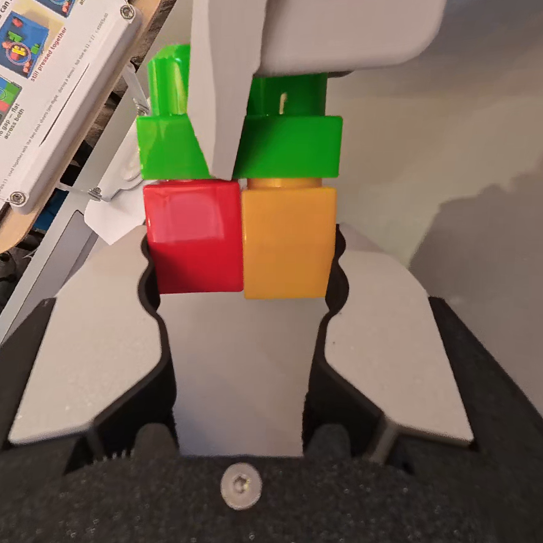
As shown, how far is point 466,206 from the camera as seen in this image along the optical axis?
21.0 cm

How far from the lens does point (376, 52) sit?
81mm

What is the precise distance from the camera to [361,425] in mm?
69

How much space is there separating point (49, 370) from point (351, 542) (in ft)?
0.201

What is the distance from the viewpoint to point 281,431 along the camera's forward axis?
0.232 meters

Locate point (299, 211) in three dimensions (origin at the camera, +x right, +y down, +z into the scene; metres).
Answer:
(0.008, -0.020, 0.109)

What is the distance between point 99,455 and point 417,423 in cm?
5.8

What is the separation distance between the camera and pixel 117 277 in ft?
0.305

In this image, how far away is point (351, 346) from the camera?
0.078m

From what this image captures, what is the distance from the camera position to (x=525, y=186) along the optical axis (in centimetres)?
19.6

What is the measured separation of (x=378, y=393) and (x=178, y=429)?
25.3 centimetres

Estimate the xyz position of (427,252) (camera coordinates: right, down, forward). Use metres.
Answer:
(0.094, -0.012, 0.214)

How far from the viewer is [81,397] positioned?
0.210ft

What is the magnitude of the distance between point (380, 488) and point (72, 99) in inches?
13.53

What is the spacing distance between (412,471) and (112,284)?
0.079 metres

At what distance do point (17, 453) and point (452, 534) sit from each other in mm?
66

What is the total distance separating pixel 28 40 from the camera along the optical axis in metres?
0.268

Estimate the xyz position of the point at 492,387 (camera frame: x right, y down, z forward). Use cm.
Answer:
(4.3, 2.2, 7.2)
